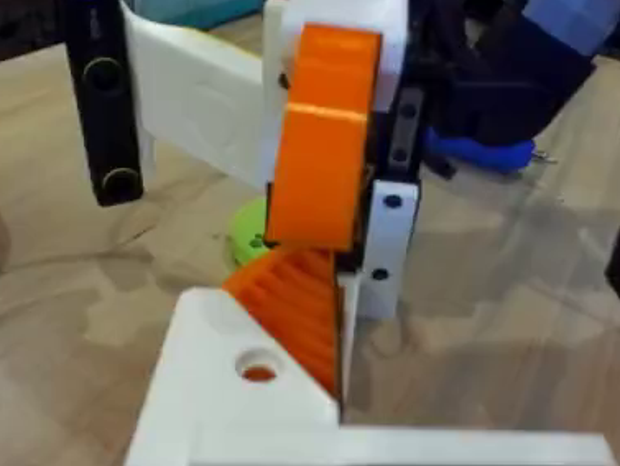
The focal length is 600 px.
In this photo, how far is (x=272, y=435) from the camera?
0.296ft

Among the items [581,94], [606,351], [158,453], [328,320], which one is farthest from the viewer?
[581,94]

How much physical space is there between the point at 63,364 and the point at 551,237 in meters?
0.368

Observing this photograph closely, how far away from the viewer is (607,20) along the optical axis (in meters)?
0.310

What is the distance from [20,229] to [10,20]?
2201 mm

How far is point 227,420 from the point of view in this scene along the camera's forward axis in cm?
9.7

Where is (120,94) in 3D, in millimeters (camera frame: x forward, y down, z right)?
(296, -68, -92)

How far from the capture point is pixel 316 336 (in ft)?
0.406

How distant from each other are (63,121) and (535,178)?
43.7cm

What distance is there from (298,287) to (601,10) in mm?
263

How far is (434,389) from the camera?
0.347 meters

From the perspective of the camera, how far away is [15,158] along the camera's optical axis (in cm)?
49.2

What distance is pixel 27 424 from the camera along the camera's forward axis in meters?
0.307

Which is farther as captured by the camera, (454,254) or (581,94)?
(581,94)

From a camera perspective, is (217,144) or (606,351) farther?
(606,351)

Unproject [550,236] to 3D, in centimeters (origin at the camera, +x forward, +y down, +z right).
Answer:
(48.2, 0.3, 19.7)

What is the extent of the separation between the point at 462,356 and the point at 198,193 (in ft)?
0.787

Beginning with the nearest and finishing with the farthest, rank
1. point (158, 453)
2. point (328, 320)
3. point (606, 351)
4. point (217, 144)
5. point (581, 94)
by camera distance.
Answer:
point (158, 453)
point (328, 320)
point (217, 144)
point (606, 351)
point (581, 94)

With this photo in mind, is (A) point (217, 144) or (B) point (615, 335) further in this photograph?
(B) point (615, 335)

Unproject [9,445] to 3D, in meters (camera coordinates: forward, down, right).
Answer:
(0.297, 0.102, -0.144)

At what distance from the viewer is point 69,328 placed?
0.358m

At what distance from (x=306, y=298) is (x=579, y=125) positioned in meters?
0.620

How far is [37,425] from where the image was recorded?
1.005 ft
